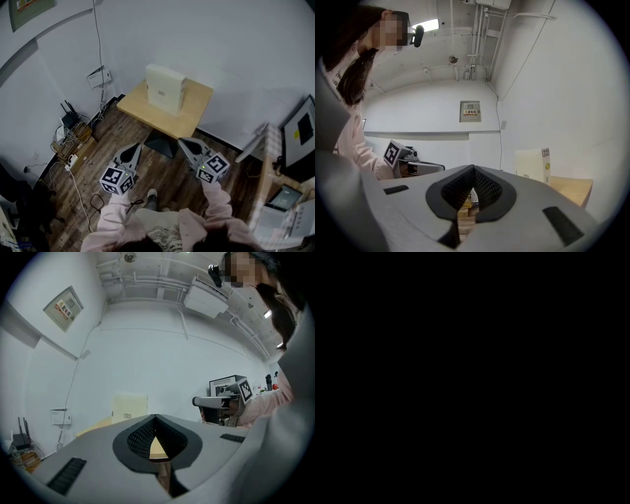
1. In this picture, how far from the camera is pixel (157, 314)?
I'd estimate 130.0 cm.
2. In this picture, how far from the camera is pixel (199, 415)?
I'd estimate 94.4 cm.
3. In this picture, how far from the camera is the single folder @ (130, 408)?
I'd estimate 44.5 cm.
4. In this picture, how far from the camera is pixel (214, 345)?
I'd estimate 130.8 cm.
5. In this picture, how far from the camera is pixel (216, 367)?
I'd estimate 117.7 cm.
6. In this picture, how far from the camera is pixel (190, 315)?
I'd estimate 145.3 cm.
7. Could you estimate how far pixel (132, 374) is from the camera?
Roughly 96.2 cm.
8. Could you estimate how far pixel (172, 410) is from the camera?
Roughly 91.6 cm from the viewpoint.
